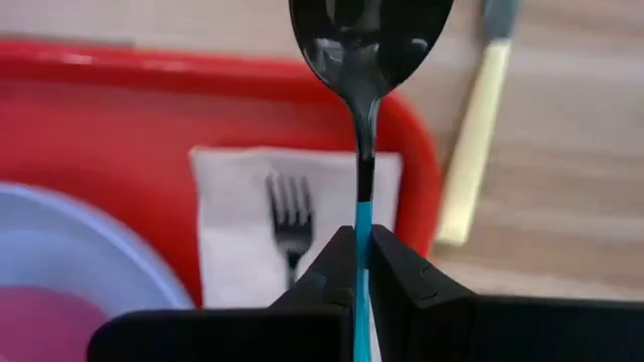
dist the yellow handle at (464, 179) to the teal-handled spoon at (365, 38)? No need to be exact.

12 centimeters

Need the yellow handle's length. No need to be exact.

11 centimeters

